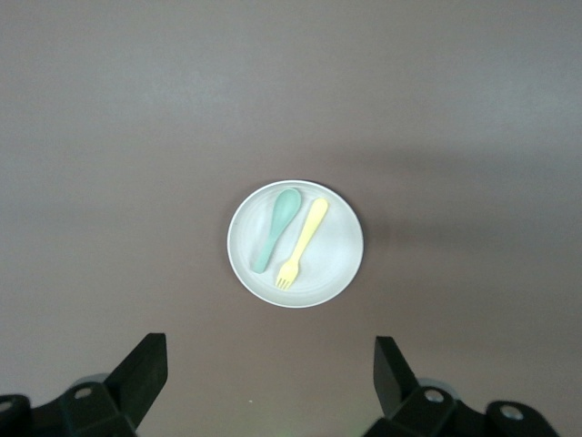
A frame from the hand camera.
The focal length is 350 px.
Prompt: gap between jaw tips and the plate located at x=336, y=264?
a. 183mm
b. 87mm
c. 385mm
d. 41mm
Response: c. 385mm

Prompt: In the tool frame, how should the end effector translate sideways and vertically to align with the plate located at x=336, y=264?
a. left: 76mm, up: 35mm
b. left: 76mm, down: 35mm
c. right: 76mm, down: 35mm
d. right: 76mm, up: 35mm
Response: c. right: 76mm, down: 35mm

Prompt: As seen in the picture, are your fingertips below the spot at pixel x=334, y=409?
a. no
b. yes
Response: a. no

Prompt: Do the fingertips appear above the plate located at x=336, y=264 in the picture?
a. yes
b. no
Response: b. no

